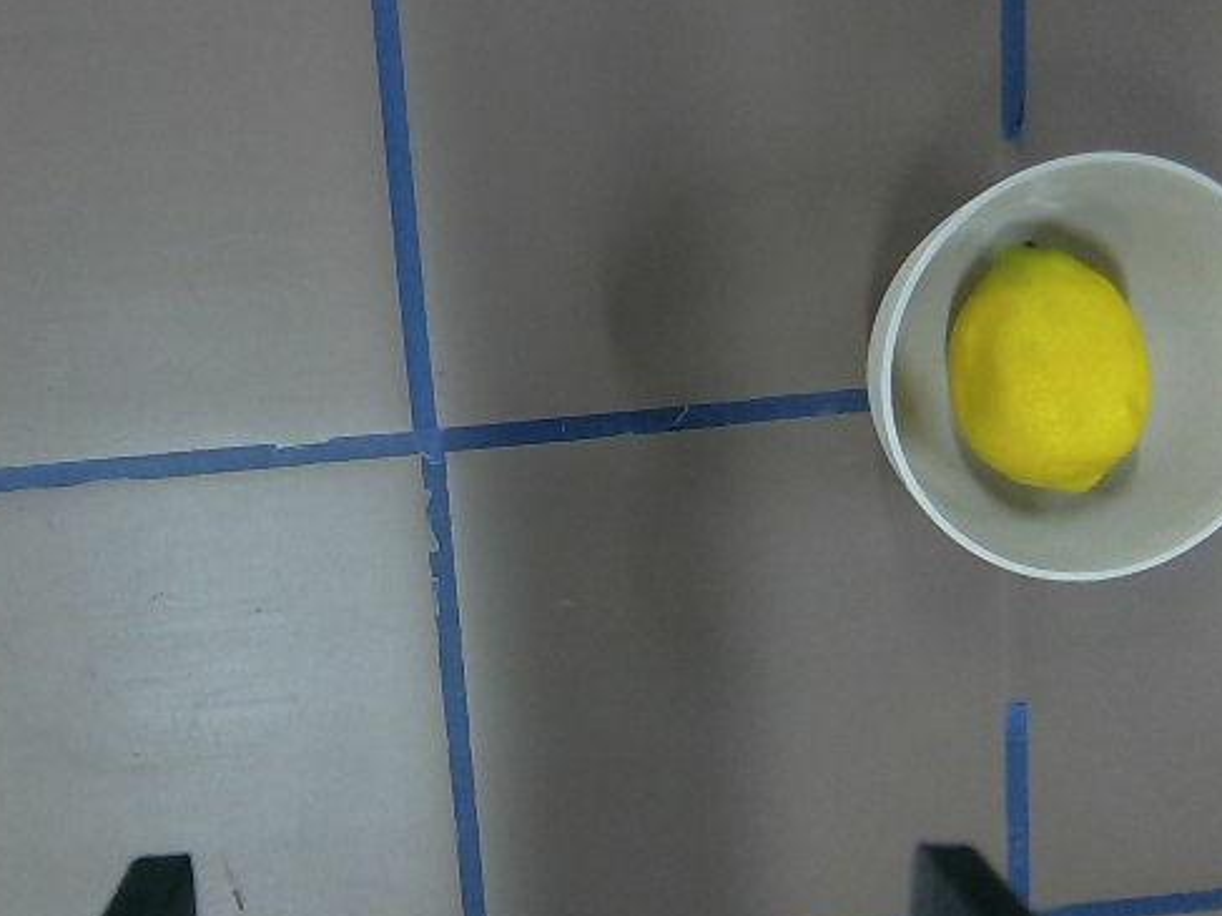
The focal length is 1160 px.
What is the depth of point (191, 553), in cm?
48.4
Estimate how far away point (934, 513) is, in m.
0.408
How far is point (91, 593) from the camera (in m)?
0.486
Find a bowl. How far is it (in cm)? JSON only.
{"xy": [1142, 219], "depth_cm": 42.4}
